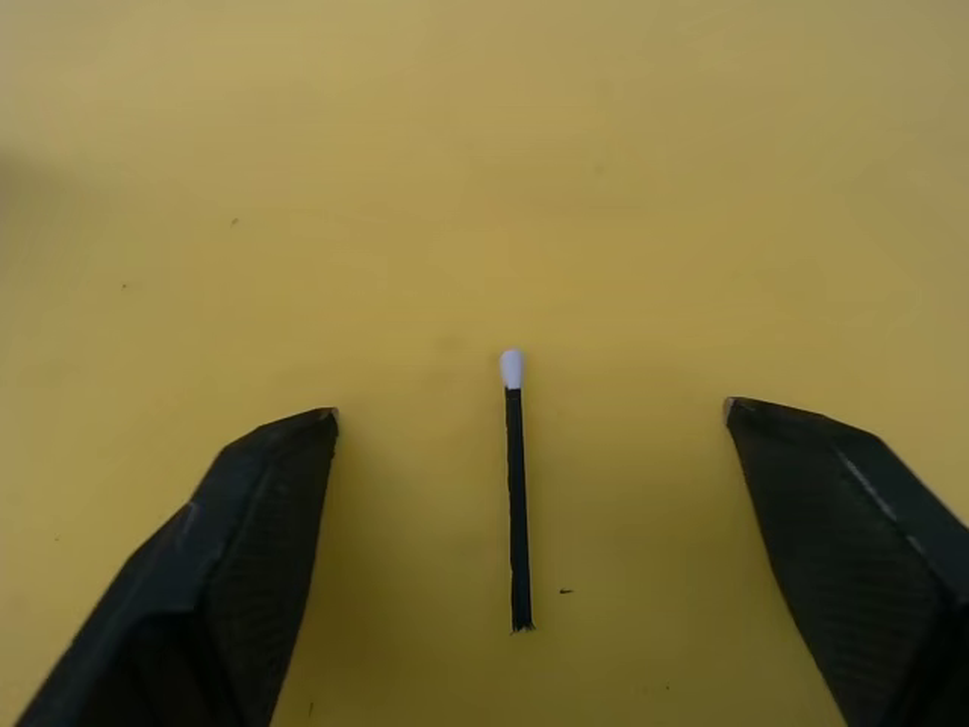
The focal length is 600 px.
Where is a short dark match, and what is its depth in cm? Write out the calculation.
Pixel: (515, 502)
Edge pixels: (511, 350), (522, 630)
Apparent size = √((522 - 511)² + (630 - 350)²) = 280 px
True size ≈ 4.6 cm
Depth = focal length × true size / apparent size = 600 × 4.6 / 280 = 9.9 cm
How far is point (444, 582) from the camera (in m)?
0.094
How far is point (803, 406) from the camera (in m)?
0.104
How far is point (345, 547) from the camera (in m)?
0.096
